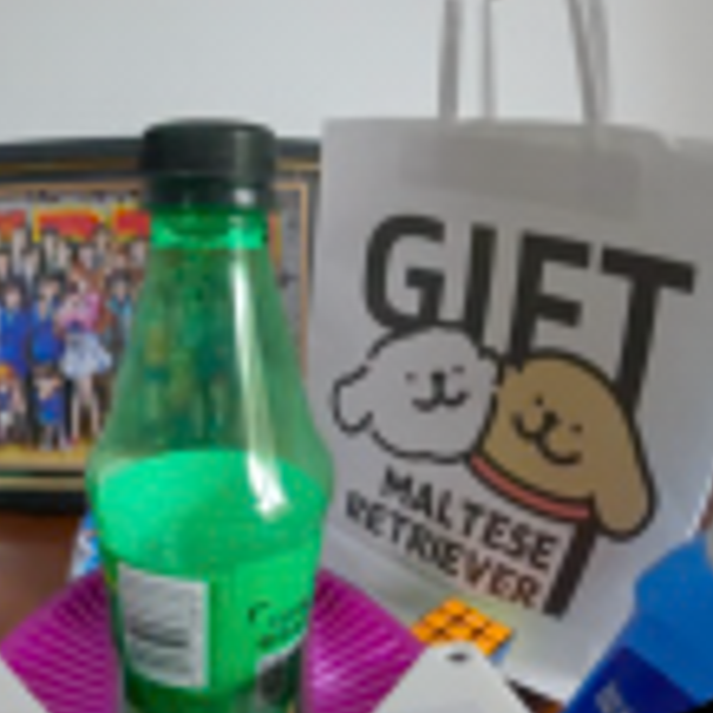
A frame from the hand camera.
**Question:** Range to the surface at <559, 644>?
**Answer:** It's about 317 millimetres away.

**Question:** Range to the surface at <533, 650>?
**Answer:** It's about 329 millimetres away.

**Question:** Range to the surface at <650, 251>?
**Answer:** It's about 261 millimetres away.

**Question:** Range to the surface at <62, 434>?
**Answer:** It's about 480 millimetres away.

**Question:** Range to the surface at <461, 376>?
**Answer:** It's about 354 millimetres away.

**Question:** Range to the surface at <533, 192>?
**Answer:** It's about 304 millimetres away.

